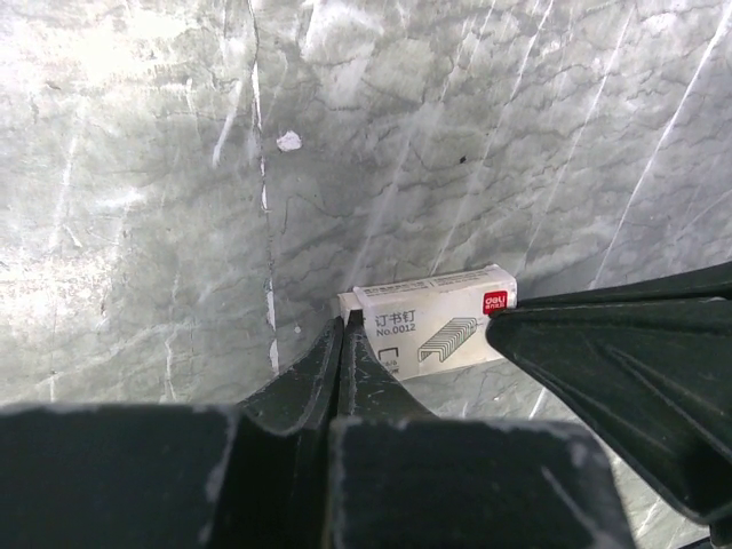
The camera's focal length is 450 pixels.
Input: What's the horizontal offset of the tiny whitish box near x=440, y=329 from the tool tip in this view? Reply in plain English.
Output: To line the gripper up with the tiny whitish box, it needs to move 0.032 metres right.
